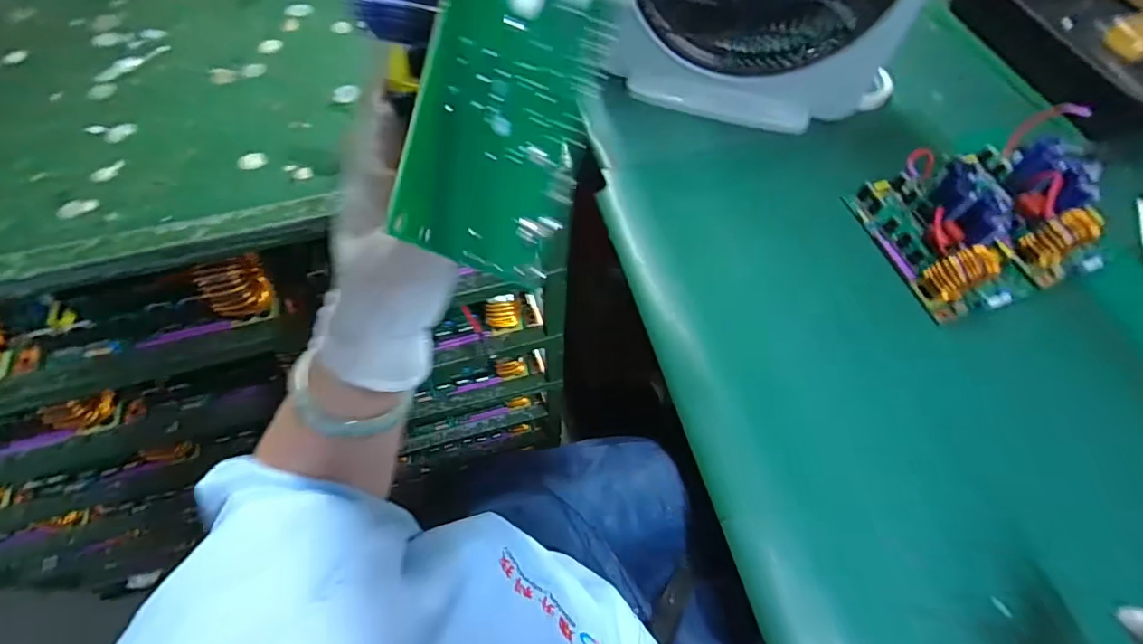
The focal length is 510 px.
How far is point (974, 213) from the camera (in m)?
0.596
